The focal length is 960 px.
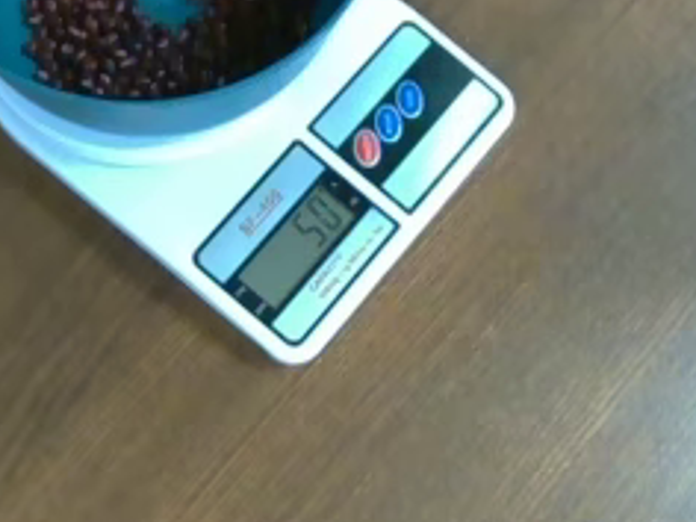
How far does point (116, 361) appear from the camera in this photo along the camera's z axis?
1.264 feet

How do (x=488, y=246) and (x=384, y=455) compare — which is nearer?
(x=384, y=455)

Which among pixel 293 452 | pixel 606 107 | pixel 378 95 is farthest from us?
pixel 606 107

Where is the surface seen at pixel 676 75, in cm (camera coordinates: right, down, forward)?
(14.7, -8.3, 45.0)

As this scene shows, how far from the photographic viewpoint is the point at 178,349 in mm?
389

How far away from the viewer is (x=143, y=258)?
1.311 ft

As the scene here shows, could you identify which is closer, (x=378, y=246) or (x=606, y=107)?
(x=378, y=246)

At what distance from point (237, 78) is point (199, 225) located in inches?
2.38

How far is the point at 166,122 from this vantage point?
0.338m

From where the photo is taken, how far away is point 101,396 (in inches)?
14.98

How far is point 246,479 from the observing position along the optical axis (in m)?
0.377

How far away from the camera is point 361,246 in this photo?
1.290 feet

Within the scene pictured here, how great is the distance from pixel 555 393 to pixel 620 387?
0.089 feet

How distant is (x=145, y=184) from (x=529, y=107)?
17.4 cm

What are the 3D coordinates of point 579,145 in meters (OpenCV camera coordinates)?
(0.100, -0.050, 0.434)

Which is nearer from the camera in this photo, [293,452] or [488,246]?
[293,452]

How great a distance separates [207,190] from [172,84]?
0.044 m

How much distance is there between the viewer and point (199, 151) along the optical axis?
1.277ft

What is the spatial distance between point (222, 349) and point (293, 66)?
124mm

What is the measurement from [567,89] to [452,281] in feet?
0.347

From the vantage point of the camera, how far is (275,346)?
1.239 ft

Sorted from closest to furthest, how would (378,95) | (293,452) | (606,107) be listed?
(293,452) → (378,95) → (606,107)

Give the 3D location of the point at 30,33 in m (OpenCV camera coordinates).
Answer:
(-0.128, -0.092, 0.379)
